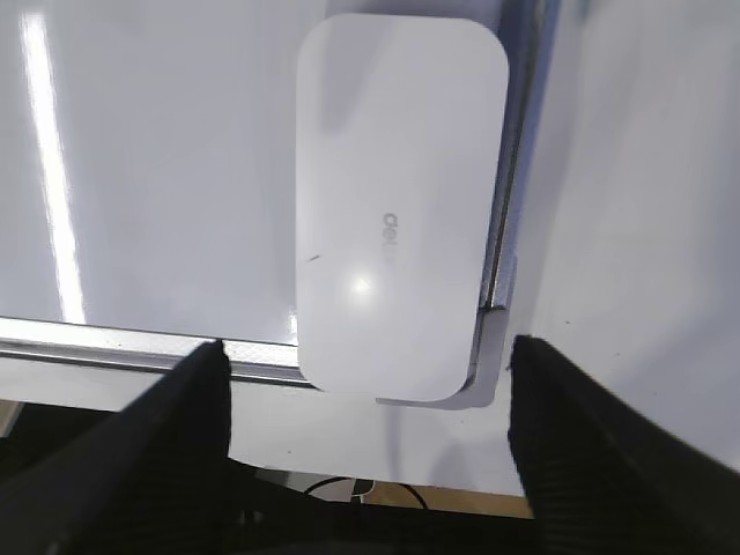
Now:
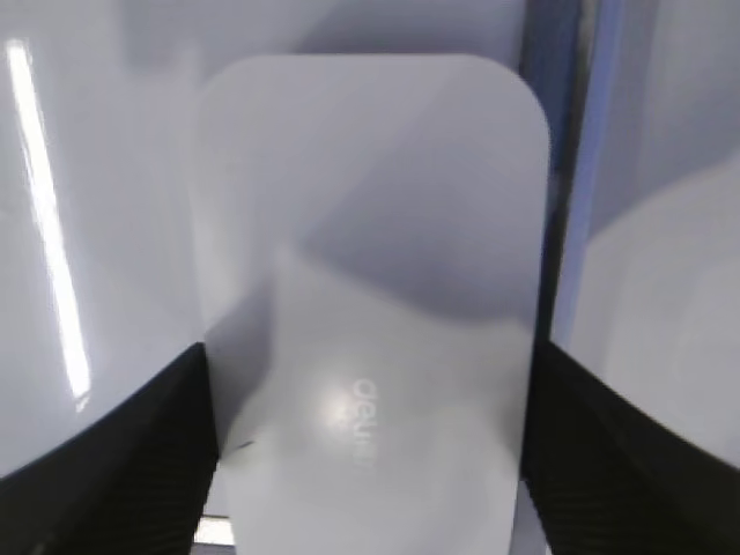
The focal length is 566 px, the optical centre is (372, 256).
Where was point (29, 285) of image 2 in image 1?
[162, 169]
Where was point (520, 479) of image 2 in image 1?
[484, 293]
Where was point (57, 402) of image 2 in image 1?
[170, 257]
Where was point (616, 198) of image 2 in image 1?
[561, 128]
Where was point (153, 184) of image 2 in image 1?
[255, 102]
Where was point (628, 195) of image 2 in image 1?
[569, 127]
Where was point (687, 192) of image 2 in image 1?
[607, 127]
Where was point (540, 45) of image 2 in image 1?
[514, 21]
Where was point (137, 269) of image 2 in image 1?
[237, 162]
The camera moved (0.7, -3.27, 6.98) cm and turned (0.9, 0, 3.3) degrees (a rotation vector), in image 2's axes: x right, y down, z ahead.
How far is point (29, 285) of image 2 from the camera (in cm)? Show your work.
In image 1: (162, 169)
Lens distortion: small
Corrected for the turn = (162, 169) rotated by (-0.9, 0, -3.3) degrees = (158, 190)
Parallax in x = 158 - 29 = 129 px
Pixels from centre = 158 - 372 = -214 px
Depth = (focal length · move right - pixels from centre · move ahead) / parallax = (566 · 0.7 - (-214) · 6.98) / 129 = (396.2 - (-1493.72)) / 129 = 1889.92 / 129 = 14.7 cm
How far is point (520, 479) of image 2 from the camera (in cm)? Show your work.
In image 1: (484, 293)
Lens distortion: small
Corrected for the turn = (484, 293) rotated by (-0.9, 0, -3.3) degrees = (486, 295)
Parallax in y = 295 - 479 = -184 px
Pixels from centre = 295 - 256 = 39 px
Depth = (focal length · move down - pixels from centre · move ahead) / parallax = (566 · (-3.27) - 39 · 6.98) / (-184) = (-1850.82 - 272.22) / (-184) = -2123.04 / (-184) = 11.5 cm
